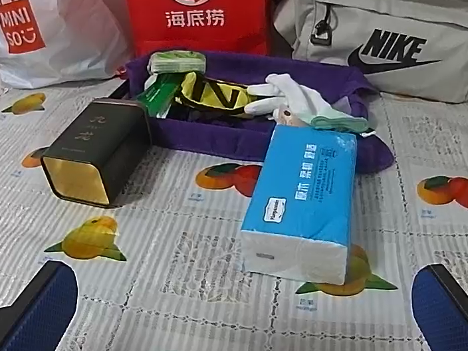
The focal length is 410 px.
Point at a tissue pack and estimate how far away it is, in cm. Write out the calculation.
Location: (300, 207)
Endpoints: (252, 196), (352, 210)
Span in pixels = sqrt((352 - 252)**2 + (210 - 196)**2) = 101 px
Actual span ~ 8.5 cm
Distance = focal length * actual span / span in pixels = 410 * 8.5 / 101 = 34.5 cm
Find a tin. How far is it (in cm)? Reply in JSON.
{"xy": [98, 157], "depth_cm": 39.2}
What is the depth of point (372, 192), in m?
0.424
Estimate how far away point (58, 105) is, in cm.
60.1
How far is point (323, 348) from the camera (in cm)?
28.5
